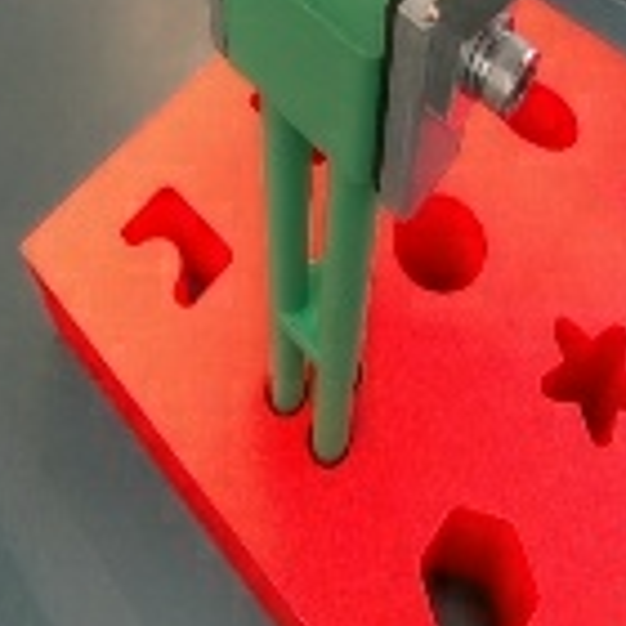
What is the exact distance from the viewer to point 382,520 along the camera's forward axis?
0.738ft

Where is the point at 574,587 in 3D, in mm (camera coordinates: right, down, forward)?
(78, 62, 217)

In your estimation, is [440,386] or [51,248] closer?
[440,386]

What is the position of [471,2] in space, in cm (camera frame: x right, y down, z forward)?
(2.5, -3.6, 10.6)

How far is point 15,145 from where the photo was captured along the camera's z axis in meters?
0.35

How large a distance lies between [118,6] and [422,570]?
0.29 m

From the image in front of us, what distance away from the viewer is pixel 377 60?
0.374 feet

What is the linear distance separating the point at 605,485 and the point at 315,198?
128 millimetres

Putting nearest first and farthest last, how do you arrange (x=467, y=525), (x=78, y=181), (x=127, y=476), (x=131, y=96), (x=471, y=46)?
(x=471, y=46)
(x=467, y=525)
(x=127, y=476)
(x=78, y=181)
(x=131, y=96)

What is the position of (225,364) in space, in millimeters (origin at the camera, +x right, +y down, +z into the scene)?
(-31, 13, 247)

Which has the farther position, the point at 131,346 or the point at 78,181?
the point at 78,181

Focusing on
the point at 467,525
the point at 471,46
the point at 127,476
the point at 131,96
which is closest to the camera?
the point at 471,46

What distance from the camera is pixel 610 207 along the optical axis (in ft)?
0.90

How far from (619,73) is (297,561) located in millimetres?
210

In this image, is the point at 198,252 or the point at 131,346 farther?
the point at 198,252

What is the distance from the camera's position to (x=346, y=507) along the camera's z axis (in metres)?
0.23

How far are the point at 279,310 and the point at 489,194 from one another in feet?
0.39

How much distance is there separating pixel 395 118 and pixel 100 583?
0.666 ft

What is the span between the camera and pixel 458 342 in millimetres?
250

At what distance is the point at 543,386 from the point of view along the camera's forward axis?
9.83 inches

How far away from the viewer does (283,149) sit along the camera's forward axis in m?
0.15

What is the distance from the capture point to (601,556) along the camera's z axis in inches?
8.67

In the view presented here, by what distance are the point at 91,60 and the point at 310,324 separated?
9.65 inches
